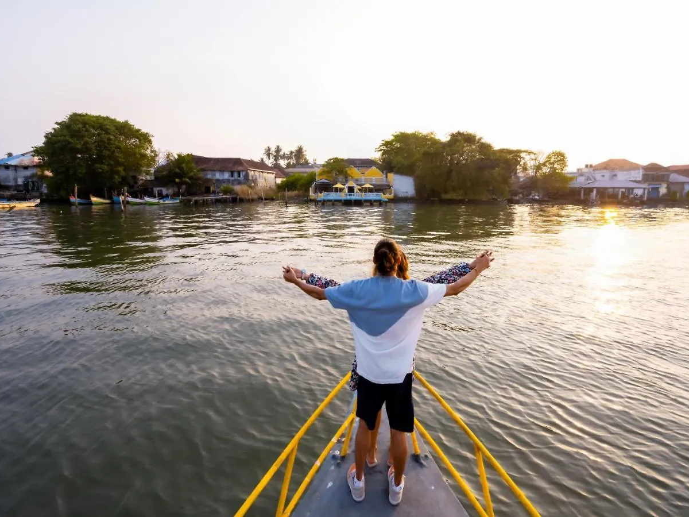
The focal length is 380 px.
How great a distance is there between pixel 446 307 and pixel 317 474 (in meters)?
8.34

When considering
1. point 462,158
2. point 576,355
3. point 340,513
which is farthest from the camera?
point 462,158

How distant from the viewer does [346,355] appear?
823 cm

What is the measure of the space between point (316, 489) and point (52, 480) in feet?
12.4

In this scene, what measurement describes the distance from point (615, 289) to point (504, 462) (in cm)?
1103

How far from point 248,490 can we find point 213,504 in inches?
16.0

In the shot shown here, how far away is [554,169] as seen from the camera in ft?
237

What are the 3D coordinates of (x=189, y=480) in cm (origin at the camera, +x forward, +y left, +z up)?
(492, 198, -284)

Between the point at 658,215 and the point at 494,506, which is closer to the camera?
the point at 494,506

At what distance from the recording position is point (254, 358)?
8.16 metres

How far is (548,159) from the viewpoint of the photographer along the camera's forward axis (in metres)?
72.2

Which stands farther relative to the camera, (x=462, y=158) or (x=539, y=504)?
(x=462, y=158)

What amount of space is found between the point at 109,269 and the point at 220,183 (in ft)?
199

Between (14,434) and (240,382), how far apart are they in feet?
10.8

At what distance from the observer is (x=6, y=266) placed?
16.5 meters

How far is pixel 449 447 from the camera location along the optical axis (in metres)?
5.43

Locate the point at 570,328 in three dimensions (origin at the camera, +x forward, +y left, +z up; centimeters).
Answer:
(954, -574, -179)

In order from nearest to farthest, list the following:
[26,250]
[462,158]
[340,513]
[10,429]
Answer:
[340,513] < [10,429] < [26,250] < [462,158]

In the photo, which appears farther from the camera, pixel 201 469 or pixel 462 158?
pixel 462 158

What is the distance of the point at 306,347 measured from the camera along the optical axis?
8624mm

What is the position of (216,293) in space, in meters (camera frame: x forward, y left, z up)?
(12.80, 4.25, -1.18)

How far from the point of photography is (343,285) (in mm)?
3030

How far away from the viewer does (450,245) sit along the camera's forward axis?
22873mm
